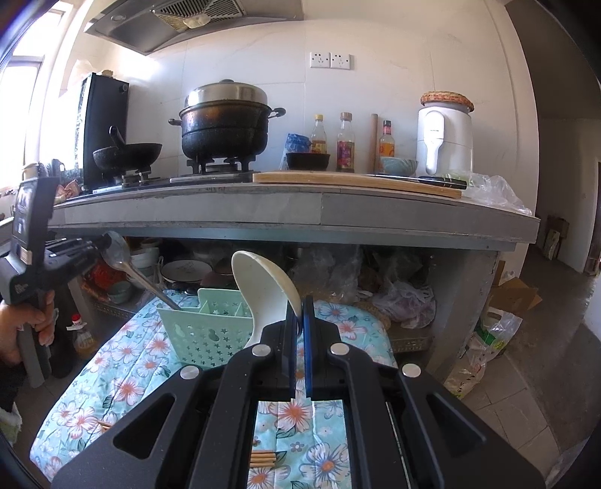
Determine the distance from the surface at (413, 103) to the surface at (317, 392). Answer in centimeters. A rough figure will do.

About 110 cm.

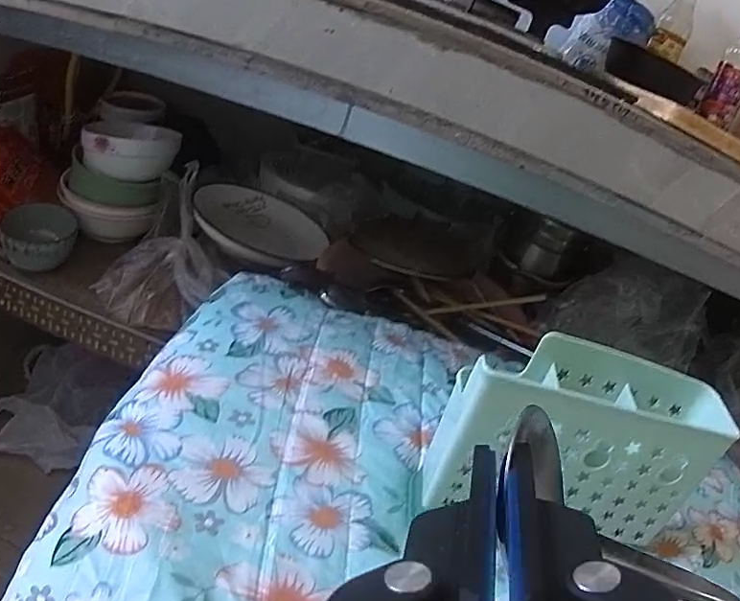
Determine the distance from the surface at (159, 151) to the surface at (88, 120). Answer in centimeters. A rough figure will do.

About 30 cm.

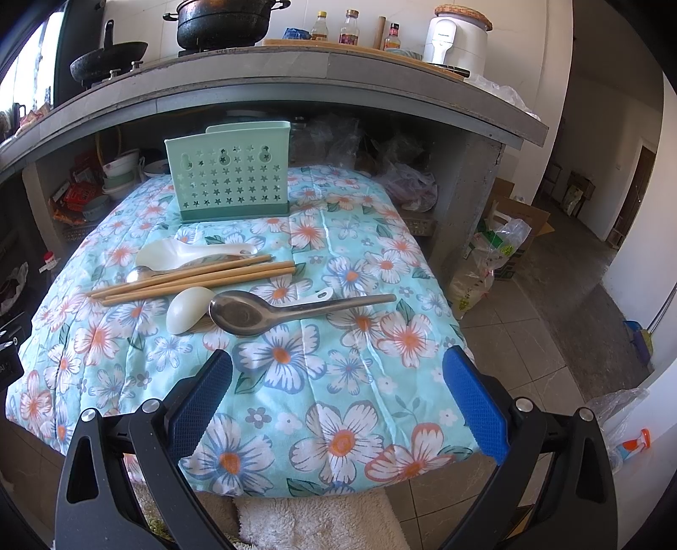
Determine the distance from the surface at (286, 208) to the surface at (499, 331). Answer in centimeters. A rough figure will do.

About 103 cm.

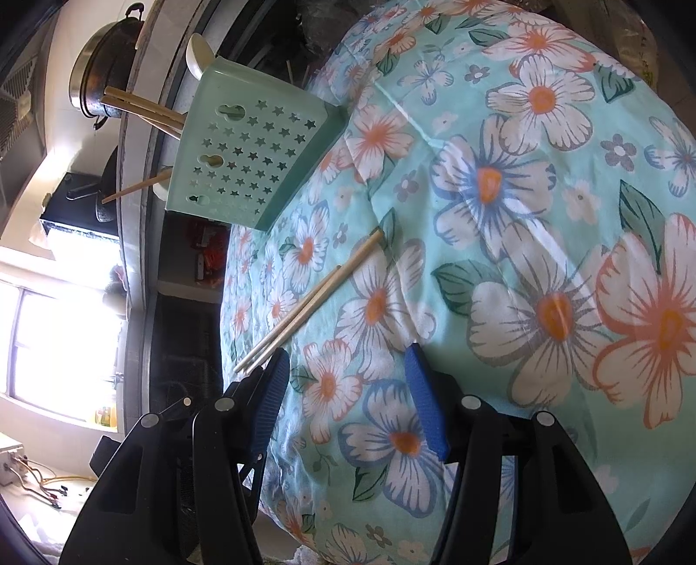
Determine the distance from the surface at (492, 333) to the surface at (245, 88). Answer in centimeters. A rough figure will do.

About 24 cm.

